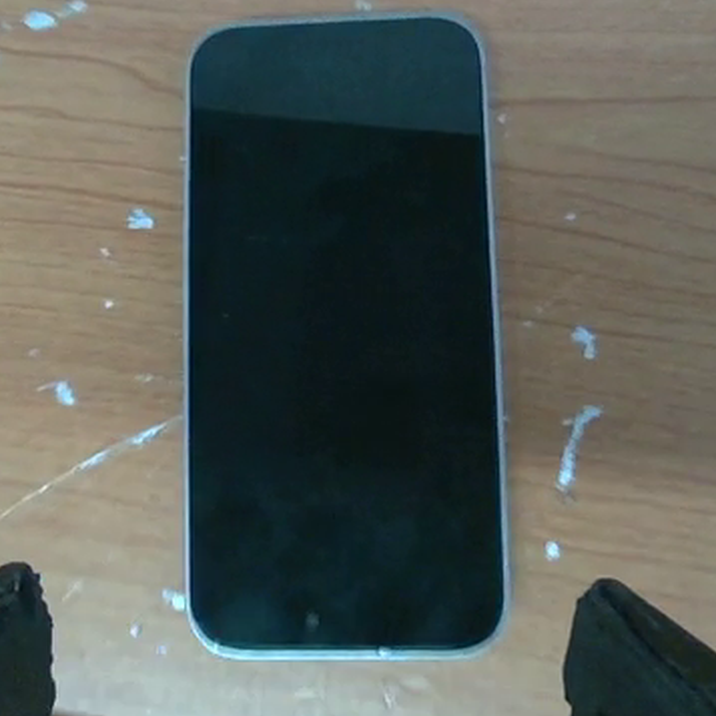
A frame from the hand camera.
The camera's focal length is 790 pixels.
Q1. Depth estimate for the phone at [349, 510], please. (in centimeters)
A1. 17.4 centimeters

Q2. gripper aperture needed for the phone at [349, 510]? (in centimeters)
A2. 7.2 centimeters

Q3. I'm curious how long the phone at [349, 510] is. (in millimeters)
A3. 147 millimeters

